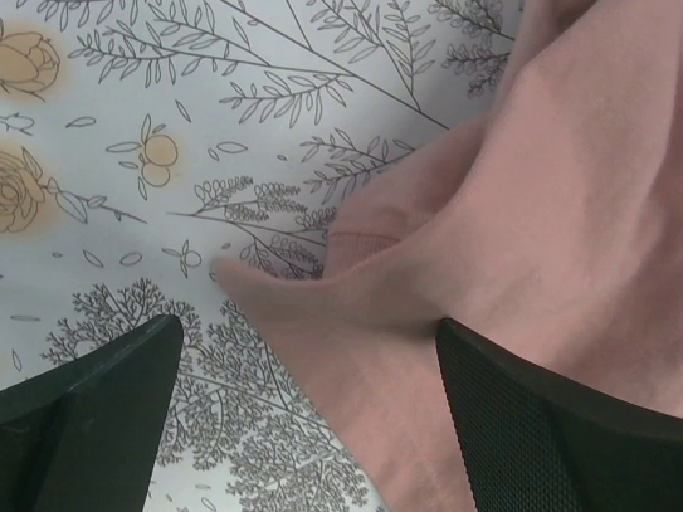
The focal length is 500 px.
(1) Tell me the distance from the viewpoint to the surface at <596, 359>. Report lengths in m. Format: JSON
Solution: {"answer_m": 0.179}
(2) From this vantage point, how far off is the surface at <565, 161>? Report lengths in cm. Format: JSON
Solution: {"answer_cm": 14.6}
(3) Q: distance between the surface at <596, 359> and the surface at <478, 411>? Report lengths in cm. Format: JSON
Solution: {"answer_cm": 8.8}
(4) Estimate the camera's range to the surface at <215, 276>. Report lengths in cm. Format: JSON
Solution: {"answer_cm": 16.7}
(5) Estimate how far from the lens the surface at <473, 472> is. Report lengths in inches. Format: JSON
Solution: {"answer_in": 4.6}
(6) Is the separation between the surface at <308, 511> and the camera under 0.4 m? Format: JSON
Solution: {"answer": true}
